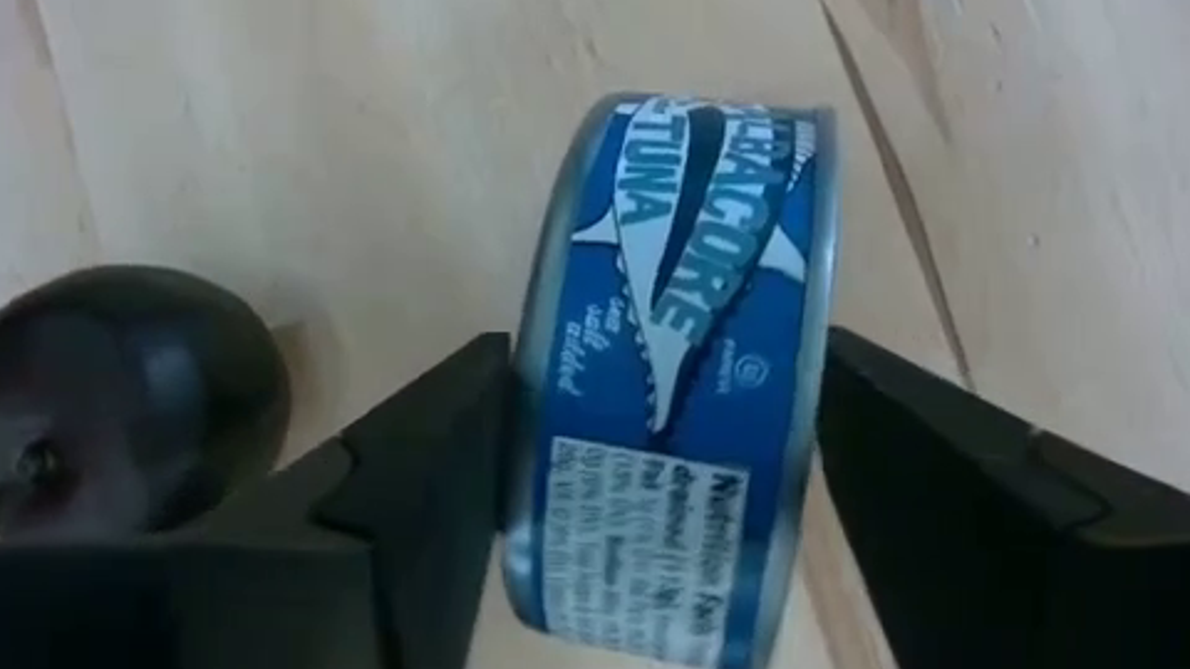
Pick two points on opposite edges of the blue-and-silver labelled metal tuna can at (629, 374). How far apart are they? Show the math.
Real size ~ 3.3 cm
Edge pixels: (517, 361), (817, 398)
Apparent size = sqrt((817 - 517)**2 + (398 - 361)**2) = 302 px
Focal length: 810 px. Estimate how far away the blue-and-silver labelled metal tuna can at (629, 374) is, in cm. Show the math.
Depth = focal length * real size / apparent size = 810 * 3.3 / 302 = 8.9 cm
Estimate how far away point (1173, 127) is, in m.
0.159
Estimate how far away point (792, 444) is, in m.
0.085
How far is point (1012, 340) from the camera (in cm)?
16.1
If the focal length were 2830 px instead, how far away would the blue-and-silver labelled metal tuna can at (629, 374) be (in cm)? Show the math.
Depth = focal length * real size / apparent size = 2830 * 3.3 / 302 = 30.9 cm
